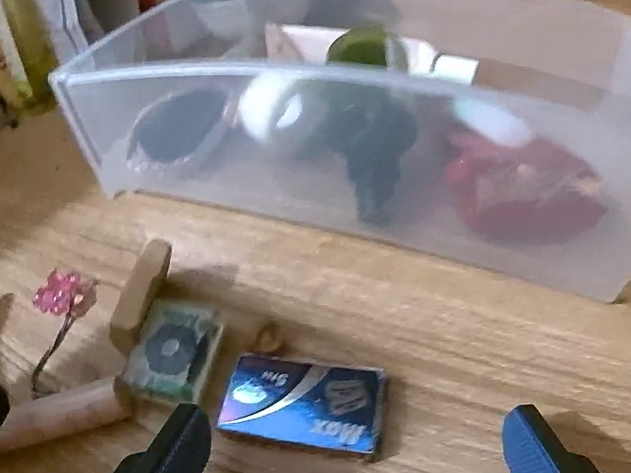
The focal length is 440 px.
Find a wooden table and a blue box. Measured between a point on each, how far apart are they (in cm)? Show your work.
Wooden table: at (504, 339), depth: about 14.5 cm
Blue box: at (303, 406), depth: about 12.7 cm
Difference across the image: about 6.9 cm
Depth difference = 14.5 - 12.7 = 1.8 cm
Straight-line distance = sqrt(difference across the image^2 + depth difference^2) = sqrt(6.9^2 + 1.8^2) = 7.1 cm
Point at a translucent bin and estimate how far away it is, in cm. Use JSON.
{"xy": [362, 197], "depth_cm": 15.5}
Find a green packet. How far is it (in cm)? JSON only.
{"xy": [174, 357], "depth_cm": 13.3}
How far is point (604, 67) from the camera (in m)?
0.201
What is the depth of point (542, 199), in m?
0.125
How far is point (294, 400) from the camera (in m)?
0.129
